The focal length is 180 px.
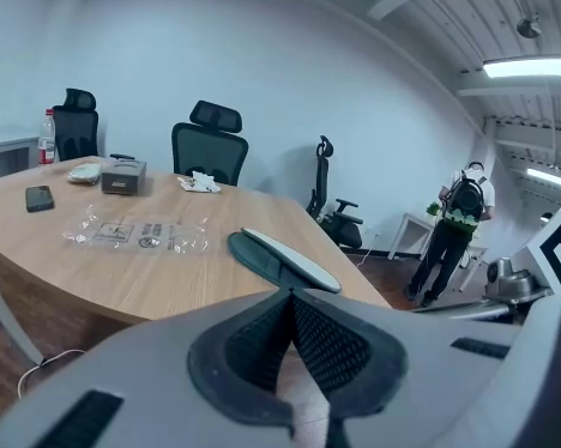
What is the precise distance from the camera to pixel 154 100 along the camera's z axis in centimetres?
118.8

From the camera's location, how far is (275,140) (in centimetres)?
157.1

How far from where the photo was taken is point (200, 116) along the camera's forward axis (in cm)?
98.1

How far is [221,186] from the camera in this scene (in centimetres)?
84.7

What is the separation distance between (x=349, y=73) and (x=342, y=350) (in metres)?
2.147

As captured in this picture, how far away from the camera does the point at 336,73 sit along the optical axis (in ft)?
4.478

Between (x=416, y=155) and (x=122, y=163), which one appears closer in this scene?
(x=122, y=163)

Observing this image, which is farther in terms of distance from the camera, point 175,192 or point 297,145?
point 297,145

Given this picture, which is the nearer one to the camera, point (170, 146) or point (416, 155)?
point (170, 146)

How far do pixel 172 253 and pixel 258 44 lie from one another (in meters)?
1.827

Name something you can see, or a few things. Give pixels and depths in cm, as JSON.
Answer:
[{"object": "person", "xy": [453, 228], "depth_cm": 127.7}]

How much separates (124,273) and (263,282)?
9.46 inches

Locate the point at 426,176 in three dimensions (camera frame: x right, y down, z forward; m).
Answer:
(2.136, -0.645, 2.139)

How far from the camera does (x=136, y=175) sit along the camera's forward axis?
456 mm

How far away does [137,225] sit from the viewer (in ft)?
1.185

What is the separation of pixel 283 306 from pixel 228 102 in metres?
1.728

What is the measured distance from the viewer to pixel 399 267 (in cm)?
245.0

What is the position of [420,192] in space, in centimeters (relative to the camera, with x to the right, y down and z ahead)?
(206.3, -42.4, 222.8)
